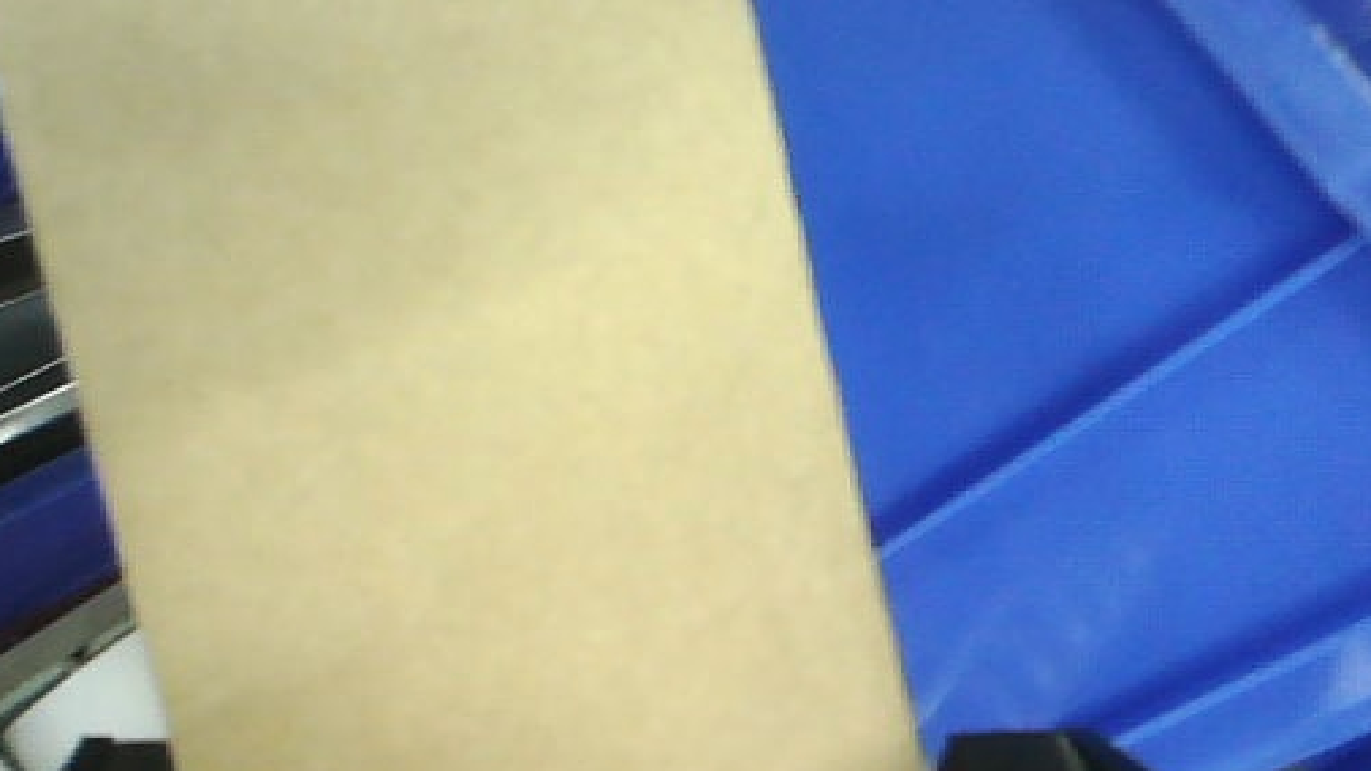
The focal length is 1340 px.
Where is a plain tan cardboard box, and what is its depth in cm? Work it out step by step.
Position in the image: (395, 134)
Opposite edges: (128, 577), (837, 412)
Size in pixels = sqrt((837 - 128)**2 + (577 - 412)**2) = 728 px
Real size ~ 5.0 cm
Depth = focal length * real size / size in pixels = 1340 * 5.0 / 728 = 9.2 cm
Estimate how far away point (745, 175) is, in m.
0.093
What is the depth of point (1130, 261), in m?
0.249
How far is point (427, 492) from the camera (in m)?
0.093
